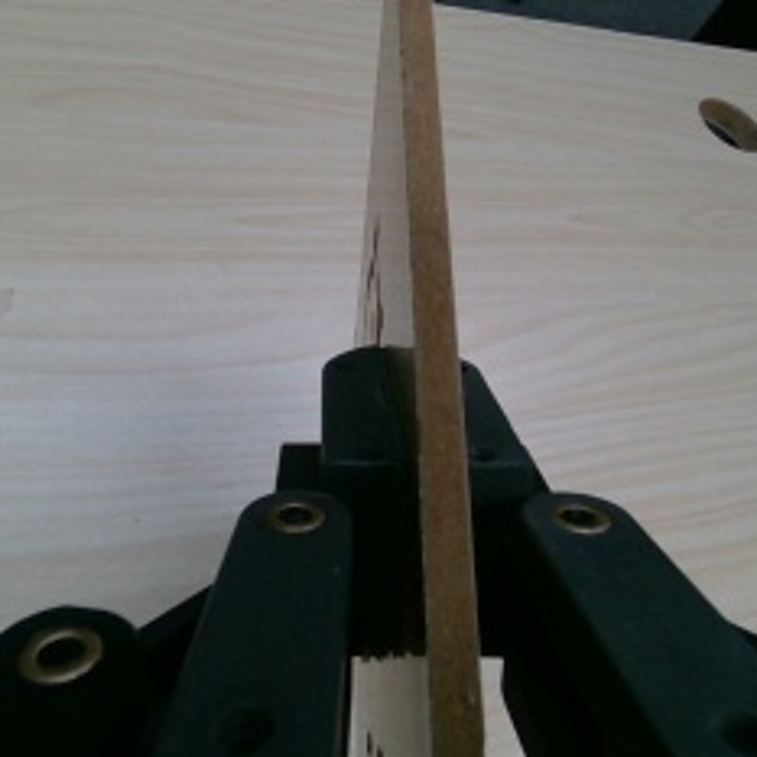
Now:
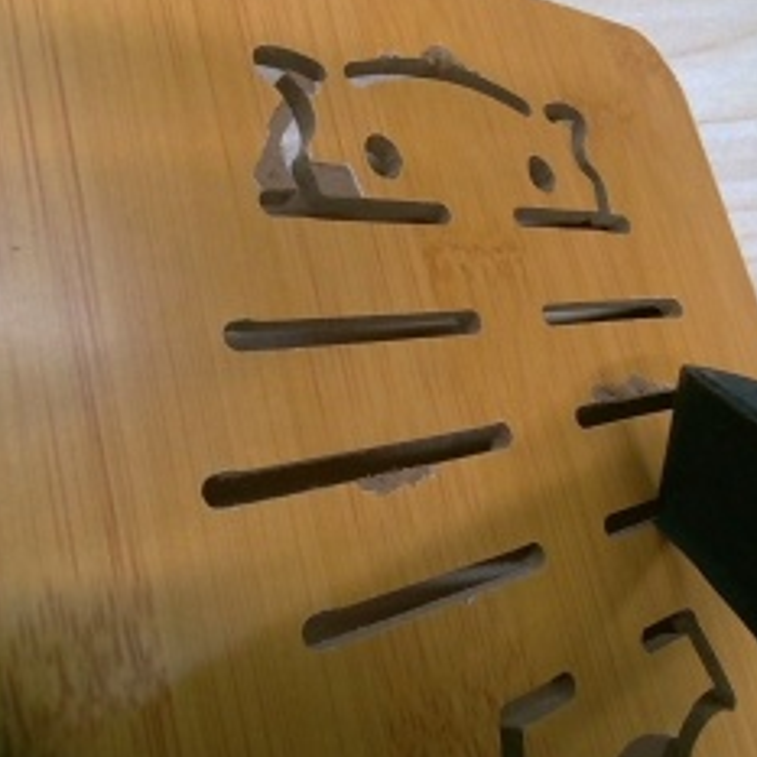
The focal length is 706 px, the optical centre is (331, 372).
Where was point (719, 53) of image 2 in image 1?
[237, 330]
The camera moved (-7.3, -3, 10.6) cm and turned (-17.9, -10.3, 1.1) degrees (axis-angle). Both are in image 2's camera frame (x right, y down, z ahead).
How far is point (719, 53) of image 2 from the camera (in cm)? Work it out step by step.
Same point in image 1: (237, 330)
Lens distortion: small
Corrected for the turn = (237, 330) rotated by (17.9, 10.3, -1.1) degrees = (360, 98)
Shift in x = 360 - 719 = -359 px
Pixels from centre = 360 - 331 = 29 px
Depth = (focal length · move right - pixels from centre · move ahead) / shift = (706 · (-7.3) - 29 · 10.6) / (-359) = (-5153.8 - 307.4) / (-359) = -5461.2 / (-359) = 15.2 cm
